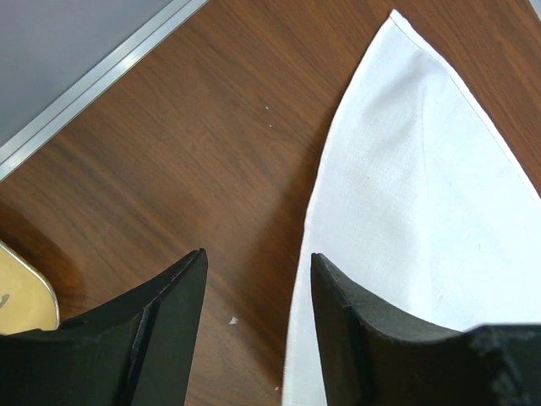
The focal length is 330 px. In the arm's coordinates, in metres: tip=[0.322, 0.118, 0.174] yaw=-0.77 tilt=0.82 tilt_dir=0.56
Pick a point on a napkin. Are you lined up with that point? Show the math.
Napkin: pixel (423, 212)
Spot straight below the gripper: (222, 222)
Offset right in the picture ≈ 0.217 m
Offset up in the picture ≈ 0.006 m
Picture right, in the arm's axes = (cos(yaw), sin(yaw)) = (cos(-0.77), sin(-0.77)) = (0.718, -0.696)
Picture up, in the arm's axes = (-sin(yaw), cos(yaw)) = (0.696, 0.718)
Move = offset right · picture right + offset up · picture up = 0.217 · (0.718, -0.696) + 0.006 · (0.696, 0.718) = (0.160, -0.147) m
Goal = tip + move = (0.322, 0.118) + (0.160, -0.147) = (0.482, -0.029) m
Length of the move = √(0.160² + (-0.147)²) = 0.217 m
Lined up (within 0.02 m)? 0.217 ≥ 0.02, so no
